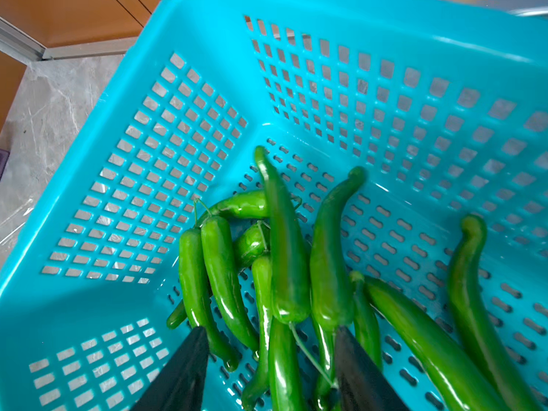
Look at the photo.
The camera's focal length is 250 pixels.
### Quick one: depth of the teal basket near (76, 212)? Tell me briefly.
16.6 cm or so.

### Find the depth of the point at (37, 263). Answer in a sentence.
It's 15.9 cm away.

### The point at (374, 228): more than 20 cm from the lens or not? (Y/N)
N.

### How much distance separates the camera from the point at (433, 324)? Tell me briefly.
Roughly 12.6 cm from the viewpoint.

